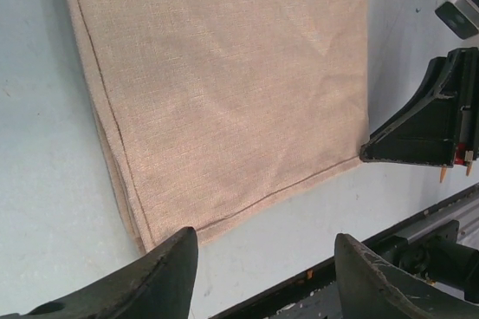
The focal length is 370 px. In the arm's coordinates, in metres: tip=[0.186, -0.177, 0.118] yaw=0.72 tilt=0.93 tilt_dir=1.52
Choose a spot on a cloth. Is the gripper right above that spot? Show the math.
Cloth: pixel (226, 66)
Where the gripper would land: (139, 190)
Gap right in the image ≈ 0.065 m
Gap up in the image ≈ 0.074 m
Image right, in the arm's axes = (cos(yaw), sin(yaw)) = (cos(0.72), sin(0.72)) = (0.752, 0.659)
Image up, in the arm's axes = (-sin(yaw), cos(yaw)) = (-0.659, 0.752)
Move = gap right · image right + gap up · image up = 0.065 · (0.752, 0.659) + 0.074 · (-0.659, 0.752) = (0.000, 0.098) m
New position = tip + move = (0.186, -0.177) + (0.000, 0.098) = (0.186, -0.079) m
Distance to move = √(0.000² + 0.098²) = 0.098 m
Lined up (within 0.02 m)? 0.098 ≥ 0.02, so no
